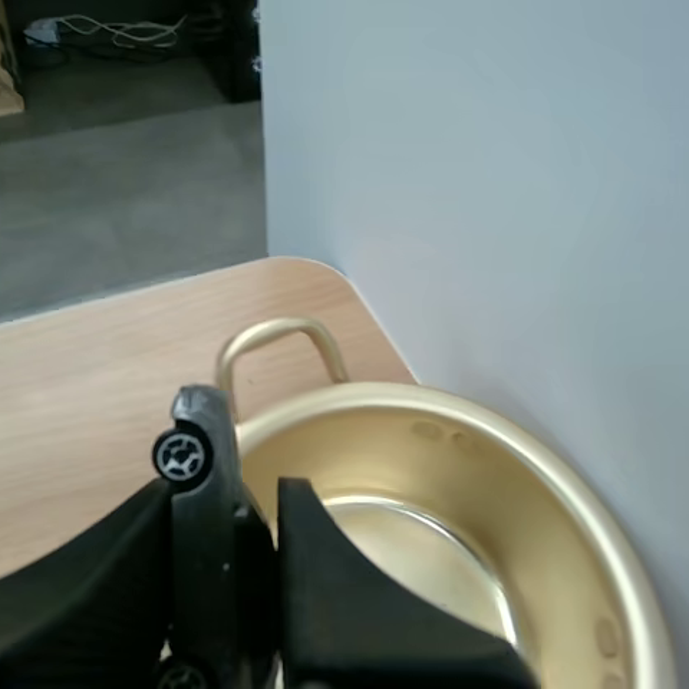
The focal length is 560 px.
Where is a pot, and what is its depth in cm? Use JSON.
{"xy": [442, 491], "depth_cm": 24.2}
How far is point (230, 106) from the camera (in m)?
1.95
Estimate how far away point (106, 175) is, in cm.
165.8
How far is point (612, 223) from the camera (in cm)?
17.0
